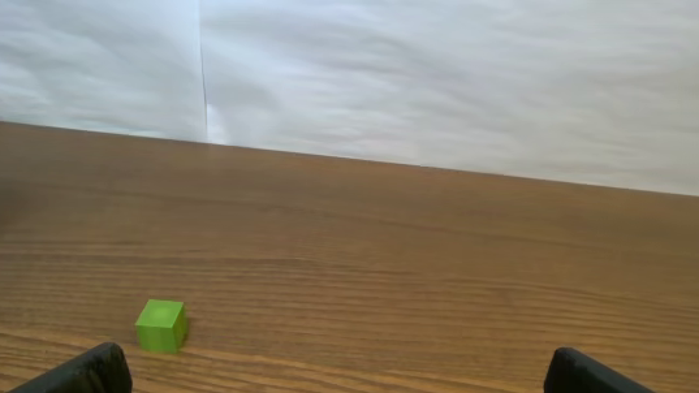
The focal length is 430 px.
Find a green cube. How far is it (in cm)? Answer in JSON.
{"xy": [162, 320], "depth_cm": 30.3}
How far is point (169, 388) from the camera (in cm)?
28.3
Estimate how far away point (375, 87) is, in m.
0.574
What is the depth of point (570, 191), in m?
0.603
